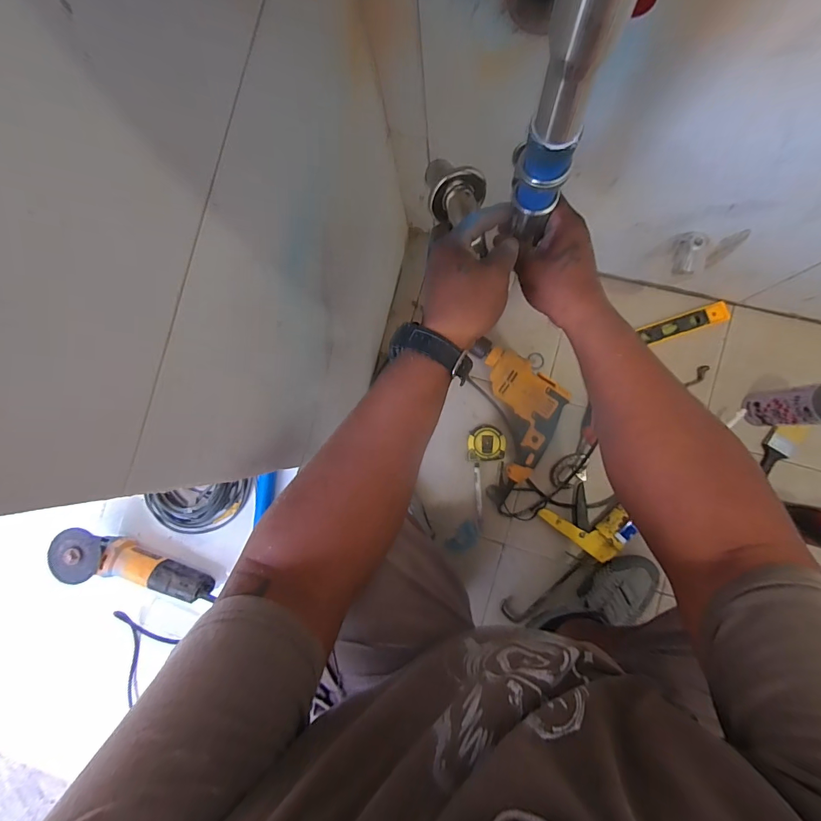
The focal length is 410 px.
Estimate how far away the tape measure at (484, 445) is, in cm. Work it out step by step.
Edges: (466, 443), (506, 443)
Real span ≈ 7.7 cm
Span in the image = 506 - 466 = 40 px
Depth = focal length × real span / span in the image = 410 × 7.7 / 40 = 78.9 cm
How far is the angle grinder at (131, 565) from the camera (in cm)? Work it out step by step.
Edges: (47, 554), (215, 580)
Real span ≈ 33.6 cm
Span in the image = √((215 - 47)² + (580 - 554)²) = 170 px
Depth = focal length × real span / span in the image = 410 × 33.6 / 170 = 81.0 cm
